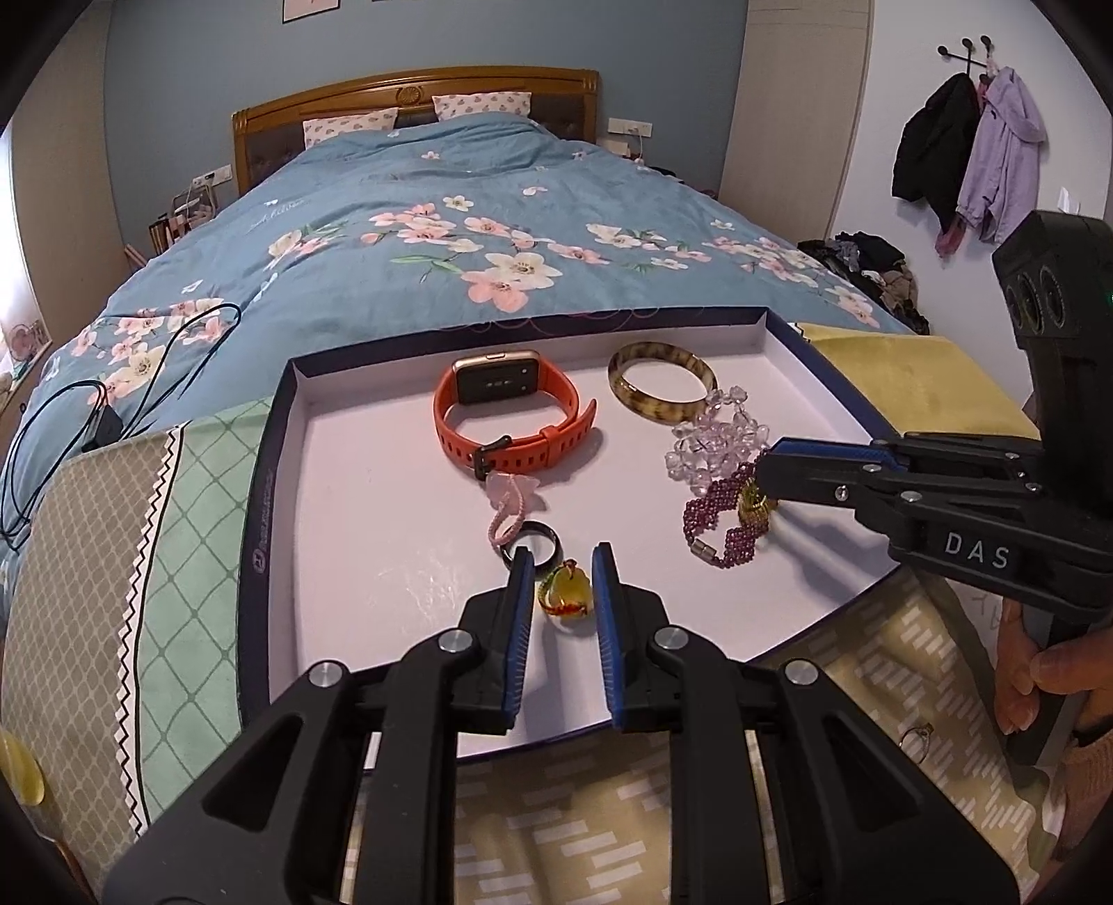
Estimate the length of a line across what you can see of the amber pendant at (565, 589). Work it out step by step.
Real span ≈ 2.0 cm
Opposite edges: (565, 560), (565, 617)
Span in the image = 617 − 560 = 57 px
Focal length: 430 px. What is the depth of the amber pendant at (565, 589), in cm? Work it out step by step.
Distance from the camera = focal length × real span ÷ span in the image = 430 × 2.0 ÷ 57 = 15.1 cm
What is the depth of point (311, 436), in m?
0.189
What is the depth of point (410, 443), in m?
0.191
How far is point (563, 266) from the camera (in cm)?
51.4
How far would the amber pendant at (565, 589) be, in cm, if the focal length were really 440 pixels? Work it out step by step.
Distance from the camera = focal length × real span ÷ span in the image = 440 × 2.0 ÷ 57 = 15.4 cm
